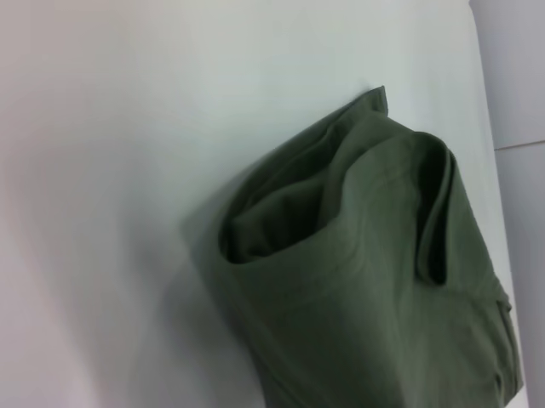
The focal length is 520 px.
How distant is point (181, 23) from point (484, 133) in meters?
0.556

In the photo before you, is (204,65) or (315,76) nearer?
(204,65)

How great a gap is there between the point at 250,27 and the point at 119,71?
89mm

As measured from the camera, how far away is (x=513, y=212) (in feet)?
2.327

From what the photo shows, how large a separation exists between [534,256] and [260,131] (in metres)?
0.589

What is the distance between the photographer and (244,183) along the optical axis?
0.226 metres

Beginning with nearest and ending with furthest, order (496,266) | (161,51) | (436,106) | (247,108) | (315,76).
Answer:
(161,51), (247,108), (315,76), (436,106), (496,266)

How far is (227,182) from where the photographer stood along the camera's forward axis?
0.711 ft

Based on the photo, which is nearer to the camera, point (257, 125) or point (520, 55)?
point (257, 125)

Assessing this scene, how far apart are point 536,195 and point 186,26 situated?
24.57 inches

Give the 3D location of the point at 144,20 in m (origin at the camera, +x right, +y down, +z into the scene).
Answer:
(-0.044, -0.068, 0.189)

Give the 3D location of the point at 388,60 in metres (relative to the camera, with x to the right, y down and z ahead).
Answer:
(0.093, -0.112, 0.399)

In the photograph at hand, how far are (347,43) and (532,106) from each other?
46.5cm

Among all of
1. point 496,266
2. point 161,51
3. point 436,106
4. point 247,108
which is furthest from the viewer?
point 496,266

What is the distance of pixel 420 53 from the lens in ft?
1.544

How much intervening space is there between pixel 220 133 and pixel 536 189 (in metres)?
0.606

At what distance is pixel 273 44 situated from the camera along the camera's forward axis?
0.854ft

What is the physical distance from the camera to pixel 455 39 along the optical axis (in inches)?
23.29

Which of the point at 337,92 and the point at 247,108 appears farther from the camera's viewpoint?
the point at 337,92

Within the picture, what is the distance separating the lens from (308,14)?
0.971ft

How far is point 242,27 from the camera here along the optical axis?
239 millimetres

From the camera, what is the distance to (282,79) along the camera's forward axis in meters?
0.263

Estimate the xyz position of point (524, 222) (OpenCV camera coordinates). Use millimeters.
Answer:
(346, 20, 702)
